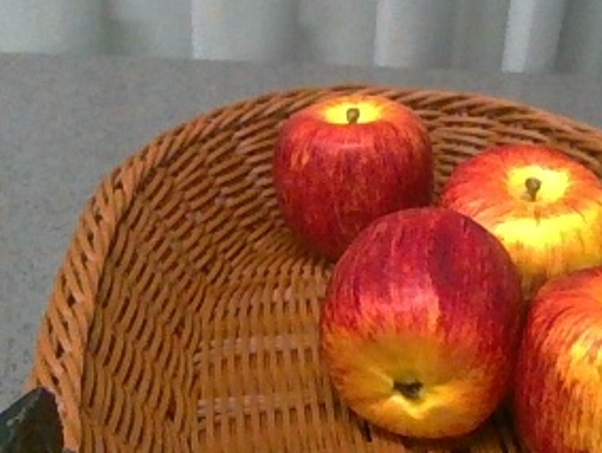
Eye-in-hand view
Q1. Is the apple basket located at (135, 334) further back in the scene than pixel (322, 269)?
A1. No

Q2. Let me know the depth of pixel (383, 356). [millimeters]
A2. 265 mm

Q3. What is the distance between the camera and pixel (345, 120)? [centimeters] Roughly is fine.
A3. 36 cm

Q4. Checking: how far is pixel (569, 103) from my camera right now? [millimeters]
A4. 598 mm

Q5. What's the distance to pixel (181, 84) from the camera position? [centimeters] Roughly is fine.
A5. 61 cm

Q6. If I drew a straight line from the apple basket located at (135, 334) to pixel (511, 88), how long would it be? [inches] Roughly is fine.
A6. 16 in

